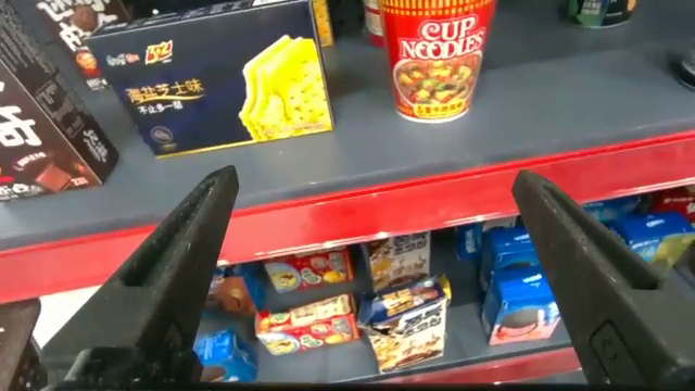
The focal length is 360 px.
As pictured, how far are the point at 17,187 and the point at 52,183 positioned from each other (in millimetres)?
26

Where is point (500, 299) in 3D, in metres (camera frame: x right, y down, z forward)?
(0.202, 0.133, 0.477)

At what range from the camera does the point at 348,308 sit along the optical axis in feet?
1.713

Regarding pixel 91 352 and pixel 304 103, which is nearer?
pixel 91 352

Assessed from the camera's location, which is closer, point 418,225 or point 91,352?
point 91,352

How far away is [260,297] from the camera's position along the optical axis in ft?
2.020

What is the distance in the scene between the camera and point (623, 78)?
31.8cm

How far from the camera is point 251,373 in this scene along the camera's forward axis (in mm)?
554

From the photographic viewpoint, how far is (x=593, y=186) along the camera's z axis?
26.6cm

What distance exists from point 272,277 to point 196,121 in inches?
15.13

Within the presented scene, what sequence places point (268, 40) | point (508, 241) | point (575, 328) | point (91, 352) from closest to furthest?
point (91, 352) → point (575, 328) → point (268, 40) → point (508, 241)

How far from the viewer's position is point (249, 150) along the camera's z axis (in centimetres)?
30.1

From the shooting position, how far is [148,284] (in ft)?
0.263

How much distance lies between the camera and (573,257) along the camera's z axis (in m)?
0.091

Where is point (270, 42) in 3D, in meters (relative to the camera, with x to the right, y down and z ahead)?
(-0.053, -0.108, 0.249)

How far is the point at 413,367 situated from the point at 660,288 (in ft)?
1.680

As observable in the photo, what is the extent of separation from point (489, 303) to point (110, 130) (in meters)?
0.519

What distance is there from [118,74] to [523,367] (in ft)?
2.057

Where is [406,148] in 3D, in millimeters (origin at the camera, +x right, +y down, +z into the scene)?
(45, -39, 277)

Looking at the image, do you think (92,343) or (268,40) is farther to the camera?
(268,40)

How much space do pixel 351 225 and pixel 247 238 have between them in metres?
0.074

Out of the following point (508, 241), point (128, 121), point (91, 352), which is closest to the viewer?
point (91, 352)

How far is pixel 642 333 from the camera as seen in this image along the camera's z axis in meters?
0.069
